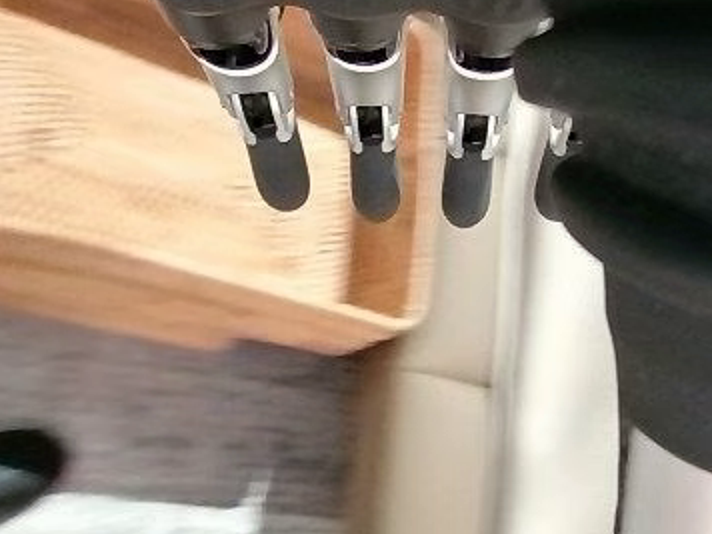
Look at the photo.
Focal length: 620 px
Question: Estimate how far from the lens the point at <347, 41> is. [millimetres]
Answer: Roughly 131 mm.

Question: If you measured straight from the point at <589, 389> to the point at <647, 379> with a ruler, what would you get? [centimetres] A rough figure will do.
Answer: About 36 cm, straight-line.

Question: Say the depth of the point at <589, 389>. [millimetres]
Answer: I'd estimate 396 mm.

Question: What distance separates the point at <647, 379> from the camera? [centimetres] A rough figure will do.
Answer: 6 cm from the camera.

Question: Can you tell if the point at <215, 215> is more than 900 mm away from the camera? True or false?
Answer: False

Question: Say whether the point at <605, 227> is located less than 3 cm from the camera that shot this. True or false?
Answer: False

